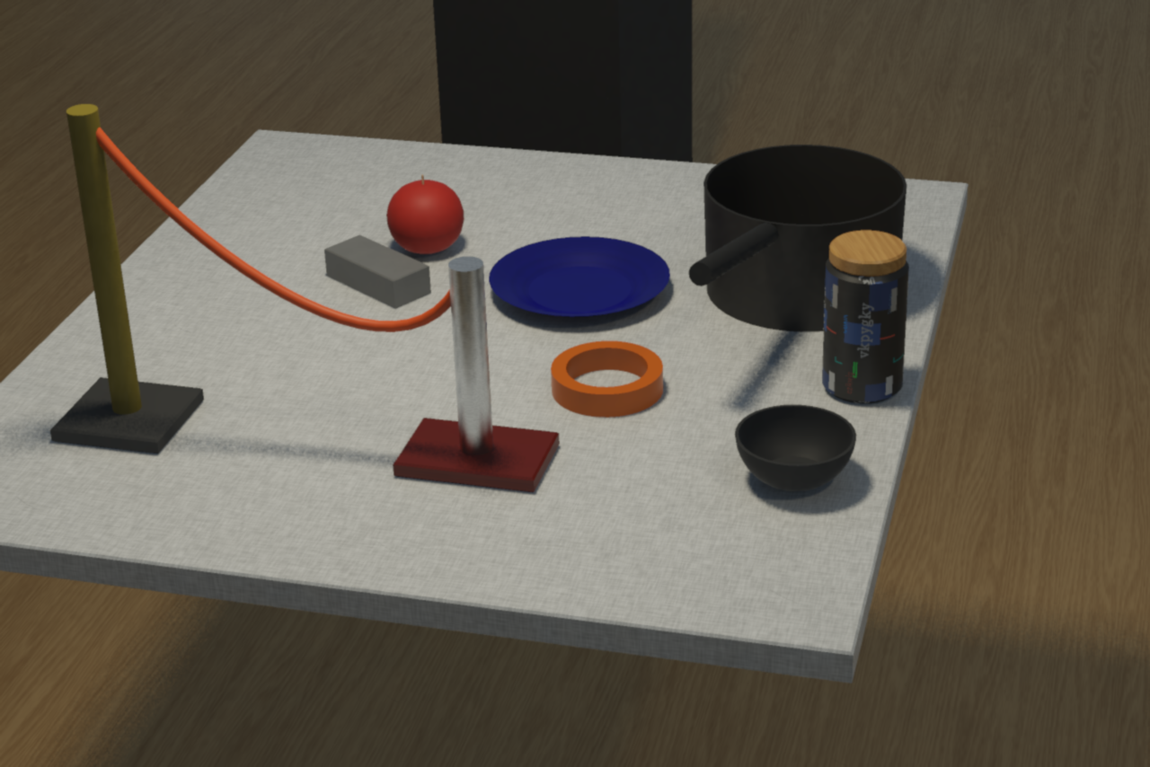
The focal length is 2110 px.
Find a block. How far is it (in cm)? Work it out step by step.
Location: (377, 271)
Edges: (367, 294), (388, 247)
Size in pixels = sqrt((388 - 367)^2 + (294 - 247)^2) = 51 px
Real size: about 5.6 cm
Depth = focal length * real size / size in pixels = 2110 * 5.6 / 51 = 231.7 cm
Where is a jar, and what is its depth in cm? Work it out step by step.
Location: (865, 316)
Edges: (860, 403), (869, 231)
Size in pixels = sqrt((869 - 860)^2 + (403 - 231)^2) = 172 px
Real size: about 15.7 cm
Depth = focal length * real size / size in pixels = 2110 * 15.7 / 172 = 192.6 cm
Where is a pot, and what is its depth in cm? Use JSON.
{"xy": [789, 251], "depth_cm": 201.1}
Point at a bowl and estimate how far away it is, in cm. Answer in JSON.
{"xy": [795, 445], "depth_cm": 184.3}
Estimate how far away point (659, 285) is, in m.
2.113
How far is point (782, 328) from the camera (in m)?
2.056
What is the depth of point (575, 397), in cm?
191.9
